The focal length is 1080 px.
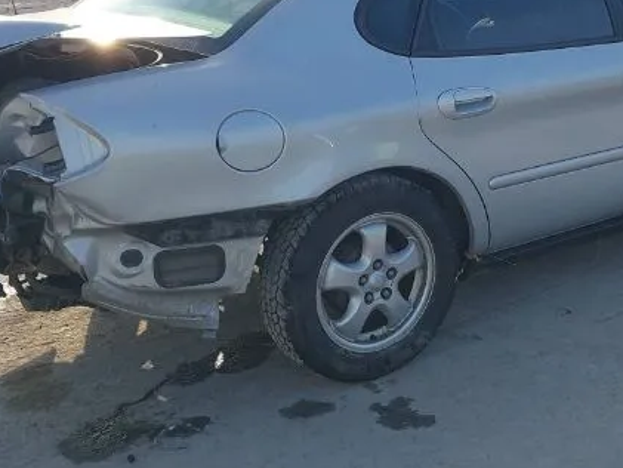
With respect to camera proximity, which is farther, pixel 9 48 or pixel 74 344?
pixel 74 344

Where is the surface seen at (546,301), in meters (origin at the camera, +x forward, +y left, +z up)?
(4.39, -0.97, -0.28)

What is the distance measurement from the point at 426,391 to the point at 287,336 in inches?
21.0

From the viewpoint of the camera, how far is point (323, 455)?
135 inches

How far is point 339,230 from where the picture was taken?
3.63 m

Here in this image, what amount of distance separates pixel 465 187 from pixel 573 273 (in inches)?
40.6

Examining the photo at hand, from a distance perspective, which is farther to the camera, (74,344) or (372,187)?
(74,344)

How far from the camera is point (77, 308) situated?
471 cm

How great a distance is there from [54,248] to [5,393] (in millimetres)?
795

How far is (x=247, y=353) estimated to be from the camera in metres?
4.16

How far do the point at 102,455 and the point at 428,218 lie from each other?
1.33 meters

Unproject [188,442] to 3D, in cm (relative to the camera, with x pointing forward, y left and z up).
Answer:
(357, 39, -67)

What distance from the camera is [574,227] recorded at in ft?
14.0

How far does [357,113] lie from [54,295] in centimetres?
115

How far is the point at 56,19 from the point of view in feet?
13.1

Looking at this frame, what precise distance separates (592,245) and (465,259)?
104cm

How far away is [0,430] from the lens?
3.73 metres

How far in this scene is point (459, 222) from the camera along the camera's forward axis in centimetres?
399

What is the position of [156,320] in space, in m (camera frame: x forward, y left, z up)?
(3.57, 0.50, -0.28)

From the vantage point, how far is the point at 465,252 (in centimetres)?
407
